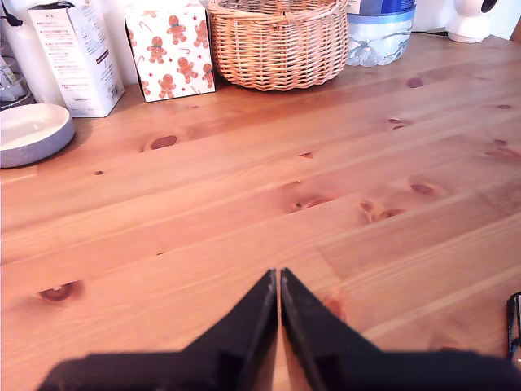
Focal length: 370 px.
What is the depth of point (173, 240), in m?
0.36
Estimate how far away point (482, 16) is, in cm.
73.0
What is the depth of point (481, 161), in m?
0.43
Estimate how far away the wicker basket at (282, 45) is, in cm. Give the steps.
Actual size ≈ 21.4 cm
Opposite edges: (212, 45), (348, 45)
Apparent size = 348 − 212 = 136 px
Distance from the camera = focal length × actual size ÷ apparent size = 370 × 21.4 ÷ 136 = 58.2 cm
